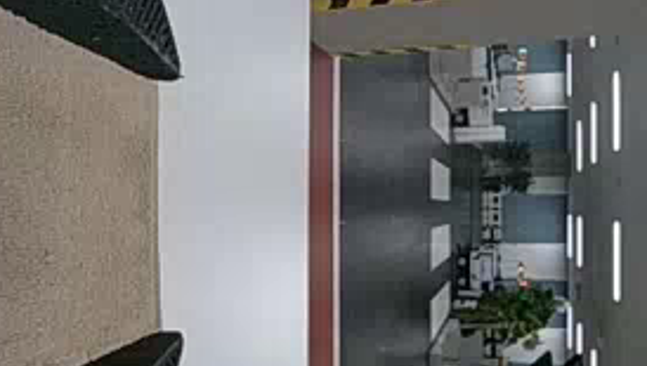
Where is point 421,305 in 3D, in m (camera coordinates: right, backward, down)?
(1.165, -5.941, 1.458)

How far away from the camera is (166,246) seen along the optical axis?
401mm

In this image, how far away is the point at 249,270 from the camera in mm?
517

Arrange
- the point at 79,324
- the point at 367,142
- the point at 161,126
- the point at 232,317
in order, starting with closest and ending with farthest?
the point at 79,324
the point at 161,126
the point at 232,317
the point at 367,142

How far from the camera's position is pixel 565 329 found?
33.207 ft

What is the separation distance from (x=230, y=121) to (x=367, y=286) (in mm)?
3593

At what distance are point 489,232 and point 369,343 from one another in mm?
7485

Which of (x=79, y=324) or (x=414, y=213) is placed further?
(x=414, y=213)

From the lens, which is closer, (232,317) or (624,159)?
(232,317)

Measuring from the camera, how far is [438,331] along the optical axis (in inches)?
272.41

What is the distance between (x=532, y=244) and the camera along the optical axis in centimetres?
1040.8

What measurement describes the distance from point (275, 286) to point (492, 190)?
10.749m

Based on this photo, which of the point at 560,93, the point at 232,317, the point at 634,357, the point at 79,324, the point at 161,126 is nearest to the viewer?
the point at 79,324

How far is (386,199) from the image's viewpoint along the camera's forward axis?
4.482m

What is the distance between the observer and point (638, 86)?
6.752 metres

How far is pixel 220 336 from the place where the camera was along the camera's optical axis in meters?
0.466

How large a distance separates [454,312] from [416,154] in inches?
142.51

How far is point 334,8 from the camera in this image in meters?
2.308

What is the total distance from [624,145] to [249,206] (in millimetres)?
8165

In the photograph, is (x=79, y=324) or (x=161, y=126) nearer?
(x=79, y=324)

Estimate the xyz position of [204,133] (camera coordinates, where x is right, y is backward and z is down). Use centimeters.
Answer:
(-9.9, -44.7, -4.1)

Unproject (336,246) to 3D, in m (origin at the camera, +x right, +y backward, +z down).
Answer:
(0.091, -3.331, 0.416)

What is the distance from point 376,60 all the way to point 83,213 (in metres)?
4.141
